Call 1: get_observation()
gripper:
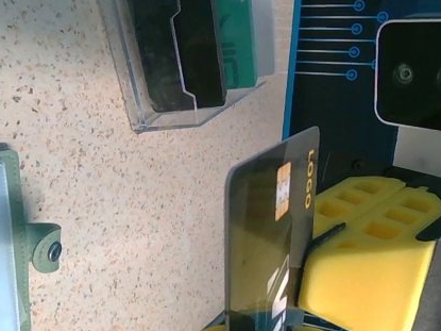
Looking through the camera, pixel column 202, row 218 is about forty-three centimetres away.
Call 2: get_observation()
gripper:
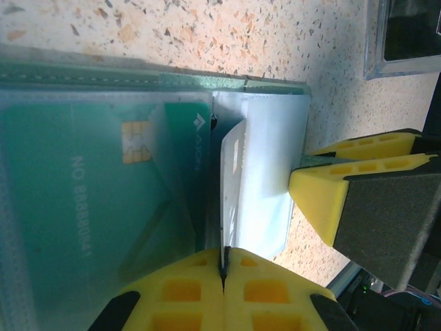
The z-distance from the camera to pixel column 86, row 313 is nine centimetres.
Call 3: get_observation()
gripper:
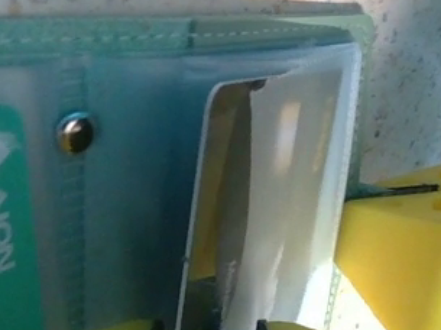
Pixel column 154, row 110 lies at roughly nine centimetres from the camera.
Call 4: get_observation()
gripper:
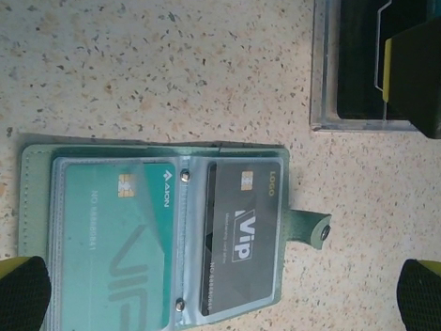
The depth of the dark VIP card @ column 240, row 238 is twenty-two centimetres.
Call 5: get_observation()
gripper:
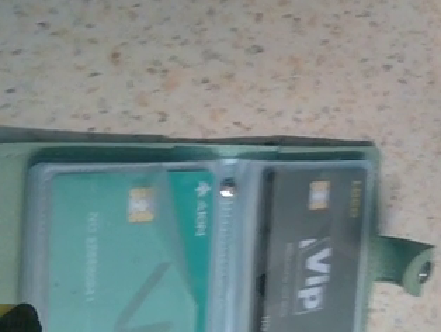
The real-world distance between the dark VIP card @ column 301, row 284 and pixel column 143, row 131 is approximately nine centimetres.
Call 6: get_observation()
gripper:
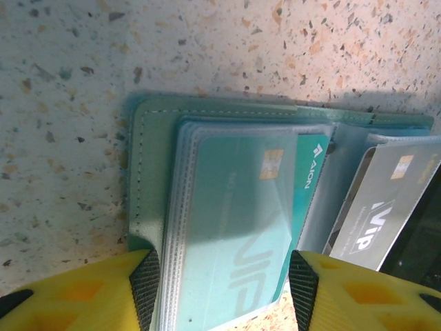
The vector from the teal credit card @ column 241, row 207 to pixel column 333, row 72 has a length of six centimetres.
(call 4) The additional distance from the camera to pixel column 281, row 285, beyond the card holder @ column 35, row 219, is nine centimetres.
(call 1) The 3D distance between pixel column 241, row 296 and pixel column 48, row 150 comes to twenty centimetres.
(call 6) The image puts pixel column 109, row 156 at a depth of eight centimetres.
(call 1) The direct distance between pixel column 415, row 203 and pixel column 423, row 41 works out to six centimetres.
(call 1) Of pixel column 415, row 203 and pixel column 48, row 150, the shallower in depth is pixel column 415, row 203.
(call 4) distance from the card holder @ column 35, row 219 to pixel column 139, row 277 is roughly six centimetres
